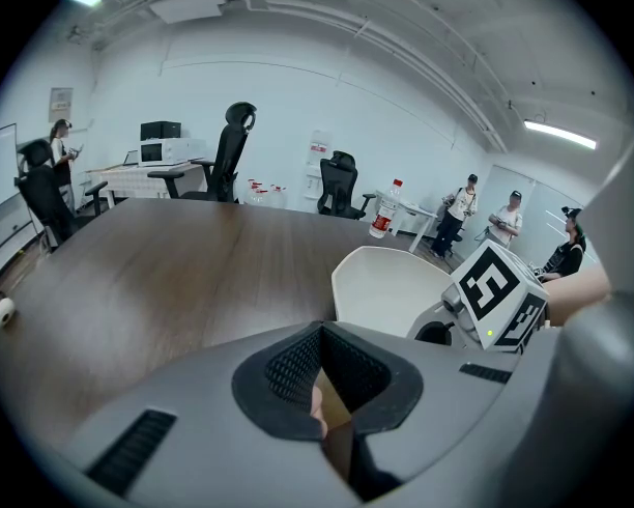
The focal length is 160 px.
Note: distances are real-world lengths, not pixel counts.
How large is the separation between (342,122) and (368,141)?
48.6cm

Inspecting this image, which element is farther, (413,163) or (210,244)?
(413,163)

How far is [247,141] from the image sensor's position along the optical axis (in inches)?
68.72

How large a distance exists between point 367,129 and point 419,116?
1.129m

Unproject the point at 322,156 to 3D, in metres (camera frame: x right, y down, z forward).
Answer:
(0.075, -1.373, 1.969)

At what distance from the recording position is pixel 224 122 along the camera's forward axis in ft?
5.153

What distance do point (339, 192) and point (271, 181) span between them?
1.030 meters

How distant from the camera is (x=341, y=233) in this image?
540 millimetres

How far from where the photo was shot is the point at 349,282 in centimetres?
28.3

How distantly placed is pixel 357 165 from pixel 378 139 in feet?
1.827

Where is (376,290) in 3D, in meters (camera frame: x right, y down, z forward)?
(0.127, 0.080, 0.320)

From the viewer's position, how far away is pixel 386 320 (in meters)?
0.275

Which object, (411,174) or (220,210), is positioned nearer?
(220,210)

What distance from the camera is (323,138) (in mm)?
1892

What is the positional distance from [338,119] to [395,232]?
1.814m

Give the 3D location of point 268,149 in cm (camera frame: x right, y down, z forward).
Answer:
(-67.0, -142.4, 185.6)

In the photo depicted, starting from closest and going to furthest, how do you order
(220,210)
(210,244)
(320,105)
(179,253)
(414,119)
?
(179,253), (210,244), (220,210), (320,105), (414,119)

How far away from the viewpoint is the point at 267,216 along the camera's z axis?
52.6 centimetres

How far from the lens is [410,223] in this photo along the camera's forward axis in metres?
2.955

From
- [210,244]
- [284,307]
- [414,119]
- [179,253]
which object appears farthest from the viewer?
[414,119]

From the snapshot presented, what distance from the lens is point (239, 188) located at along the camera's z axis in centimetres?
202.4

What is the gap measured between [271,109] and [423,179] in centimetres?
282.8

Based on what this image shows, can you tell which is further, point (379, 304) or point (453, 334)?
point (379, 304)
